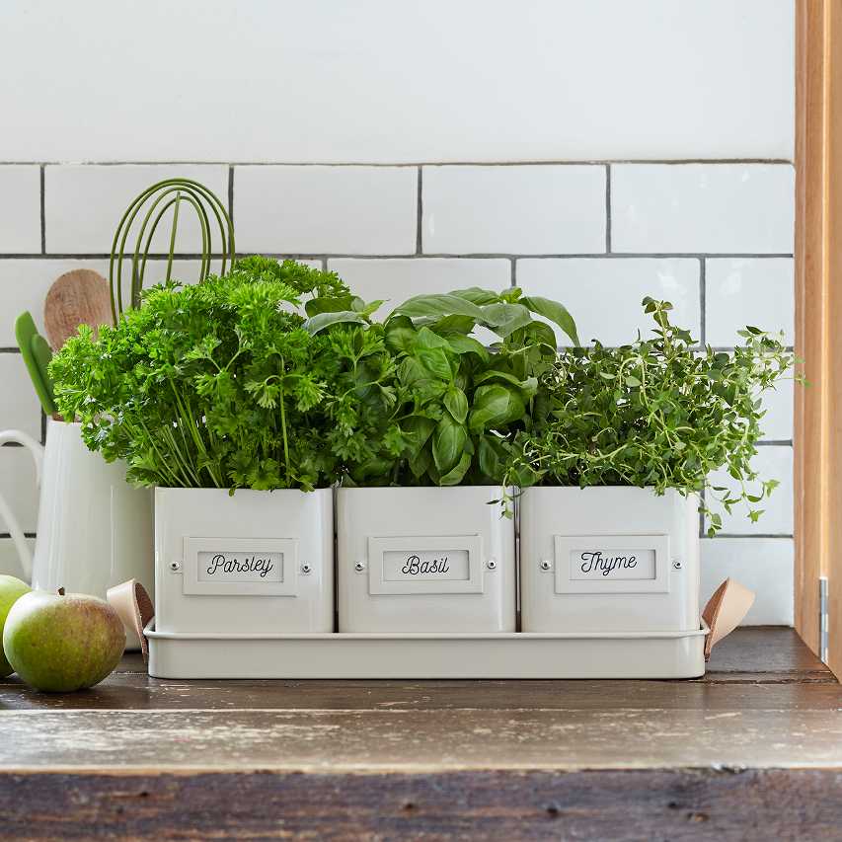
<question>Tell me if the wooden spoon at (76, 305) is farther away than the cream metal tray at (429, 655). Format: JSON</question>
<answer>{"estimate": true}</answer>
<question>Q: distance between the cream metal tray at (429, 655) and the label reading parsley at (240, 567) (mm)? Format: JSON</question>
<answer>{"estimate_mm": 143}</answer>
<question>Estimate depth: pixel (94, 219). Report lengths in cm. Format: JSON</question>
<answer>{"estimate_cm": 126}</answer>
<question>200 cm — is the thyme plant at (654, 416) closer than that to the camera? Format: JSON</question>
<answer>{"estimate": true}</answer>
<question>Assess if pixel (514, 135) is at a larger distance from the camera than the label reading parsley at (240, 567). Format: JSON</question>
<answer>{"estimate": true}</answer>
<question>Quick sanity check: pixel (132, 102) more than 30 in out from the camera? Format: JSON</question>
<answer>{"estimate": true}</answer>
